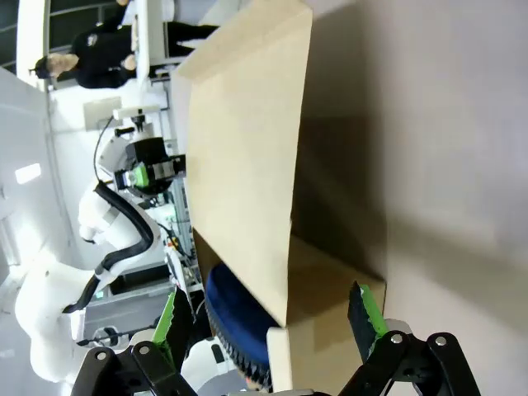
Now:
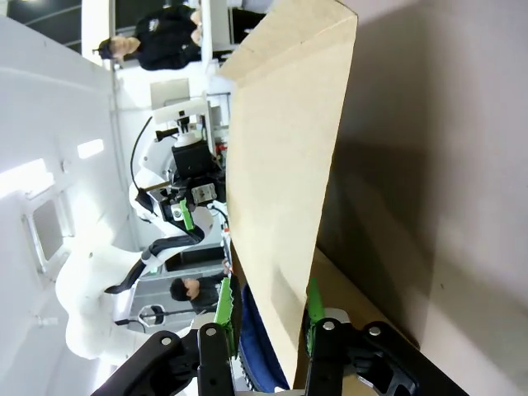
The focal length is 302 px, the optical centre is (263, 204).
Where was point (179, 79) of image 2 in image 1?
[111, 98]
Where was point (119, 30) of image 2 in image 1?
[52, 50]
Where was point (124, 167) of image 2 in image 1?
[62, 192]
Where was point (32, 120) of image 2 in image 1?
out of view
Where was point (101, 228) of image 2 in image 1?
[44, 255]
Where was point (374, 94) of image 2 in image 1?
[319, 78]
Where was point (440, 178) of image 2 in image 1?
[381, 134]
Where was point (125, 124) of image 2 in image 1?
[61, 147]
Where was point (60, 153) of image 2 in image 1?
[0, 179]
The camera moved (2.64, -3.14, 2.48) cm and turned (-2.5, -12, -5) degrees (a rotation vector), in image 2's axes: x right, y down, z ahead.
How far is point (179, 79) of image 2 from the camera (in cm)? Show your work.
Same point in image 1: (111, 98)
Lens distortion: too large to triangulate
Depth ≈ 499.6 cm
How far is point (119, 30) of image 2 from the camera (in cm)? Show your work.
Same point in image 1: (52, 50)
Lens distortion: too large to triangulate
Depth ≈ 455.5 cm
